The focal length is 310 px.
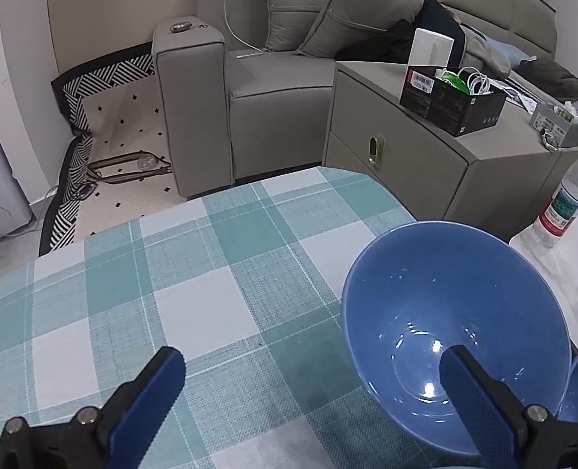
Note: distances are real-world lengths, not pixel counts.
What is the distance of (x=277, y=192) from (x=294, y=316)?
0.160 metres

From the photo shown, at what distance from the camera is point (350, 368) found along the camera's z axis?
0.726ft

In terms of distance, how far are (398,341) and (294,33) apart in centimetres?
126.7

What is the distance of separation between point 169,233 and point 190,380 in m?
0.159

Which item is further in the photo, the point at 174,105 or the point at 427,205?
the point at 174,105

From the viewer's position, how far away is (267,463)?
0.170 meters

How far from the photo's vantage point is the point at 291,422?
19.1 centimetres

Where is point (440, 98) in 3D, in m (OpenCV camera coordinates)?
(0.223, -0.211, 0.394)

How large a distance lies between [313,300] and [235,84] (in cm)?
80.3

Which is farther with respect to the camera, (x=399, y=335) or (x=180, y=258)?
(x=180, y=258)

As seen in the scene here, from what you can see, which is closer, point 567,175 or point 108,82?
point 567,175

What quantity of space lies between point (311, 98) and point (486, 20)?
1714mm

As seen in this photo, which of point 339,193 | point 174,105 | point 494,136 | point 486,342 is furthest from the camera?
point 174,105

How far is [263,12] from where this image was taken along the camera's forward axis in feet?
3.627

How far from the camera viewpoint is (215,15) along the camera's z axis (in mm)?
1065

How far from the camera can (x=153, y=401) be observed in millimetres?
80

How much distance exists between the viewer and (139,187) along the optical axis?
106.8 cm

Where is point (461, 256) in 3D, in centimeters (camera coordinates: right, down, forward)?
(13.5, 1.6, 21.4)

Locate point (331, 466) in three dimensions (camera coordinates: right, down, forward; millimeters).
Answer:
(27, 160, 168)

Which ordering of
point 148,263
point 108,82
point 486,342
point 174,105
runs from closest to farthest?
point 486,342, point 148,263, point 174,105, point 108,82

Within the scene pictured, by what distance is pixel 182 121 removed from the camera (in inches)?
31.04

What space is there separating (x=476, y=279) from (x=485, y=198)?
0.321 meters

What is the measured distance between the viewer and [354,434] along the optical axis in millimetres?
184
